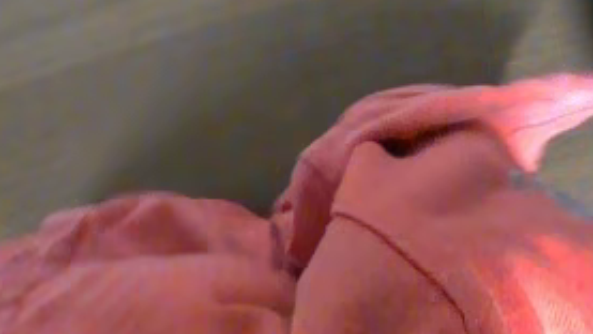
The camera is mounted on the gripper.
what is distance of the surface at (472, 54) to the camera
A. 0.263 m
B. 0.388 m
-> B. 0.388 m
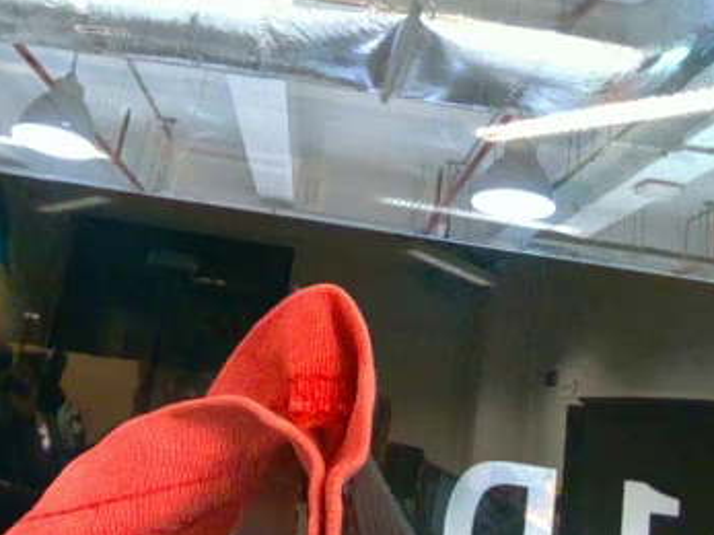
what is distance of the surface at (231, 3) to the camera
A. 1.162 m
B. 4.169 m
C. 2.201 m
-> C. 2.201 m
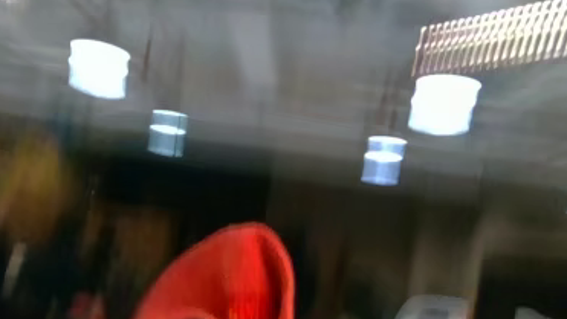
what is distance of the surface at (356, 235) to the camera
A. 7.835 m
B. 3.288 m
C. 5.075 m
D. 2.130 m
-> B. 3.288 m
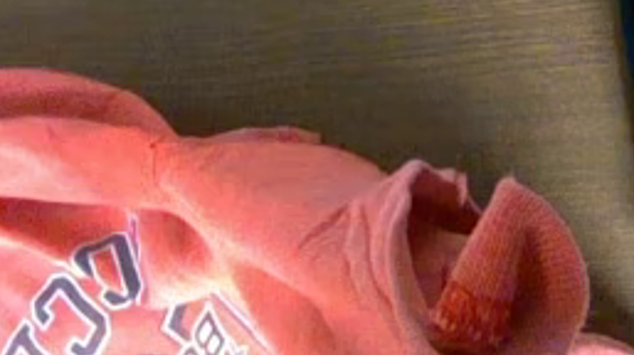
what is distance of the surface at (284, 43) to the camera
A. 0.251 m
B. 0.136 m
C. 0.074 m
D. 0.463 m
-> D. 0.463 m
